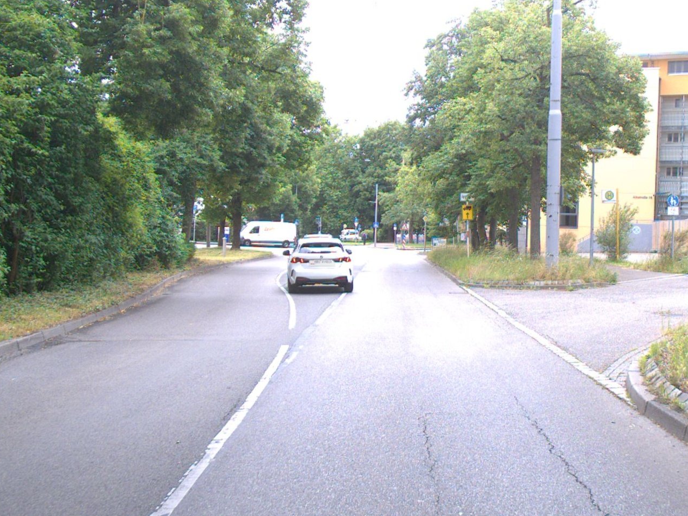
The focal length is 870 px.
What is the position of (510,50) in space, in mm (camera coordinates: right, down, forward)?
(5436, -6455, 27962)

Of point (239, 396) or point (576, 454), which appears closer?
point (576, 454)

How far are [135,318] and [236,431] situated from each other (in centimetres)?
1008

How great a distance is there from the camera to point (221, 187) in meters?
45.1

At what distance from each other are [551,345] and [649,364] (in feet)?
10.8

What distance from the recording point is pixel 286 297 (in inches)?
873

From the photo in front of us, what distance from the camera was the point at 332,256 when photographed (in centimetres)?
2339

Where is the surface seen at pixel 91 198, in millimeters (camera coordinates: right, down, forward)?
(-5318, -1206, 18941)

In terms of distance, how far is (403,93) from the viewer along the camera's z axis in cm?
4129

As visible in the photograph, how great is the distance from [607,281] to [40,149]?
1744cm

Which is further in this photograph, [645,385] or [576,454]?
[645,385]

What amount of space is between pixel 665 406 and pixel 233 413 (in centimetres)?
378

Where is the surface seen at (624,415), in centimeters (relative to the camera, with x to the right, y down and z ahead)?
(248, 133, 755)

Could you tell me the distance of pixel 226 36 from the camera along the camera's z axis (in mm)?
23319

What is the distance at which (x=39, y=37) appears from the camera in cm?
1535

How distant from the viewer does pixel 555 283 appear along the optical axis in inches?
993

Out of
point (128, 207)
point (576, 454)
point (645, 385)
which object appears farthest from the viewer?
point (128, 207)

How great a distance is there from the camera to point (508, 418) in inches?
300

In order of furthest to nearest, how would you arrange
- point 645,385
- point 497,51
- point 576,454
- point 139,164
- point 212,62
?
point 497,51 → point 139,164 → point 212,62 → point 645,385 → point 576,454

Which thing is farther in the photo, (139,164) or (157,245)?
(157,245)

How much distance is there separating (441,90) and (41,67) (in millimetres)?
29390

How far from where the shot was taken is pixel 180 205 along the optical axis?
35666 mm

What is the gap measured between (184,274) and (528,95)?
46.1 ft
